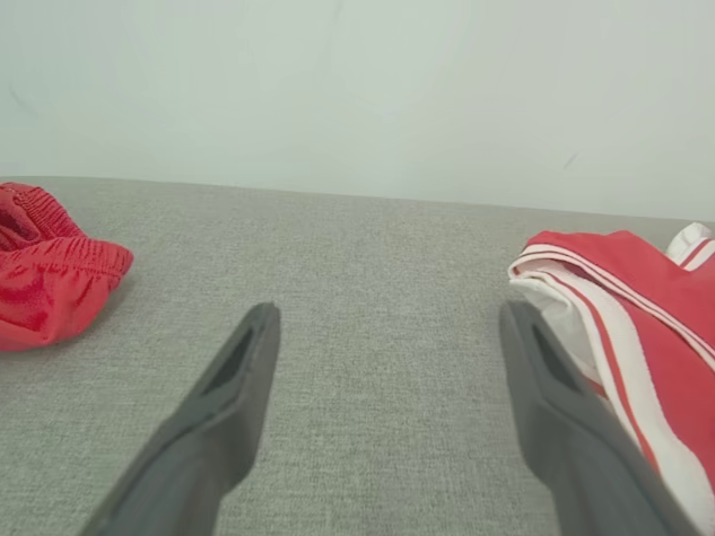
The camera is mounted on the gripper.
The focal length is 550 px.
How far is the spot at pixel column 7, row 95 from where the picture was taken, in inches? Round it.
Looks like 23 in.
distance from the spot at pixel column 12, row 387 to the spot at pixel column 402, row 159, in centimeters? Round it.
roughly 46 cm
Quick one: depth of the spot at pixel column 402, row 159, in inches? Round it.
The spot at pixel column 402, row 159 sits about 24 in away.
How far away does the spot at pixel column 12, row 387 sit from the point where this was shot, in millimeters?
Roughly 236 mm.
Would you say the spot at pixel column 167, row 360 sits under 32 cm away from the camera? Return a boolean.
true
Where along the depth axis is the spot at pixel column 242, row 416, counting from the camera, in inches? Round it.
I'd say 3 in.
